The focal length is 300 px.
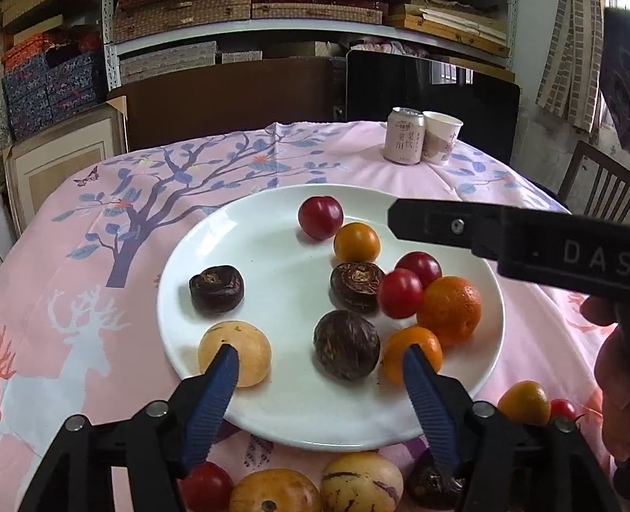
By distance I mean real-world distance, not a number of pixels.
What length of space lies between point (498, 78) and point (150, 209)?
1637 mm

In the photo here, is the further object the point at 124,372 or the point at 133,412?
the point at 124,372

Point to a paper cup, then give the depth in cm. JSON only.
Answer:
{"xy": [442, 136], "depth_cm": 44.9}

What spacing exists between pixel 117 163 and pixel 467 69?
1390mm

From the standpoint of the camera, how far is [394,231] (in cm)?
13.1

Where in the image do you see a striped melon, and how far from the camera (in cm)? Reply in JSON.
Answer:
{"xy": [362, 487], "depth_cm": 10.4}

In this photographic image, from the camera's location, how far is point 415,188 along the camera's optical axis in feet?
1.328

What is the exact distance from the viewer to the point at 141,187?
39.5 cm

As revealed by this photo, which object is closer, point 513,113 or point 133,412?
point 133,412

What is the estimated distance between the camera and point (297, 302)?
0.226 m

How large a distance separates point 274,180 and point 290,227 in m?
0.144

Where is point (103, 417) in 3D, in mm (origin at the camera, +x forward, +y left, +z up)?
(141, 141, -103)

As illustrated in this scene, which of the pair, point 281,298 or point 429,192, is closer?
point 281,298

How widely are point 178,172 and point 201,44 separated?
86.0 centimetres

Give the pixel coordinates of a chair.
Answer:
(599, 187)

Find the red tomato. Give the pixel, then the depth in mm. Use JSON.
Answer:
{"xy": [400, 293], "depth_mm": 179}

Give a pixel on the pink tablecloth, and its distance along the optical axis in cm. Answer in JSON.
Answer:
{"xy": [79, 256], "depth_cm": 27.0}

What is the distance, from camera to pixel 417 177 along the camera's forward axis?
1.423ft

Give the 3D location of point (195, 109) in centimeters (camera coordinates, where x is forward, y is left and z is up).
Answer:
(98.9, 45.3, 56.3)

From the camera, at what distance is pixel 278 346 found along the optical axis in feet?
0.637

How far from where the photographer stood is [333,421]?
14.8cm

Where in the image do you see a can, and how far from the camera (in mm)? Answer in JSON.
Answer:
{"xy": [404, 135], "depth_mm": 446}

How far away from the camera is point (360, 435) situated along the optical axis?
12.8 centimetres
